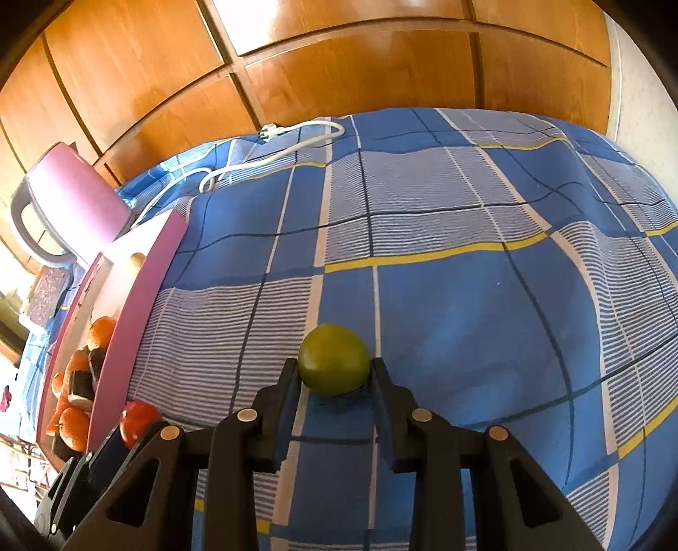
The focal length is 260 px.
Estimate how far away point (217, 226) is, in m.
0.242
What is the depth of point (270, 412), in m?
0.081
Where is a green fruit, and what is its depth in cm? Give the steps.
Position in the image: (334, 360)
Edges: (298, 357), (371, 365)
Size in pixels = √((371 - 298)² + (365 - 357)²) = 73 px
True size ≈ 3.2 cm
Depth = focal length · true size / size in pixels = 260 · 3.2 / 73 = 11.4 cm
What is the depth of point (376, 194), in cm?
21.0
